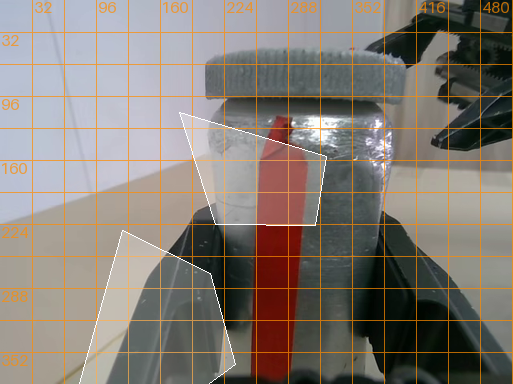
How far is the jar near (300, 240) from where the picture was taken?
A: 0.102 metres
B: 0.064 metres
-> B
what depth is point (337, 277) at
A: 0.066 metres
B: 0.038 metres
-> A
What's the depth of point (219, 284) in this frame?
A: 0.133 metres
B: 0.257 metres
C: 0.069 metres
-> C
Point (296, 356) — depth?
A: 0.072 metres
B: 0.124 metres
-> A
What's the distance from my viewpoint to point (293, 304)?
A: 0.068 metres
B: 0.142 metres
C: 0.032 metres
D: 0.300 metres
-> A
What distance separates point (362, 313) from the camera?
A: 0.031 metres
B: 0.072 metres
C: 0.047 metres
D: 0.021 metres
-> B
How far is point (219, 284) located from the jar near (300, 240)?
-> 0.021 metres.
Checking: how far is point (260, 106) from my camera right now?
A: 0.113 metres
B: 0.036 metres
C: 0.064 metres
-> C
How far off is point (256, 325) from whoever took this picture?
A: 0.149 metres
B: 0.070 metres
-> B
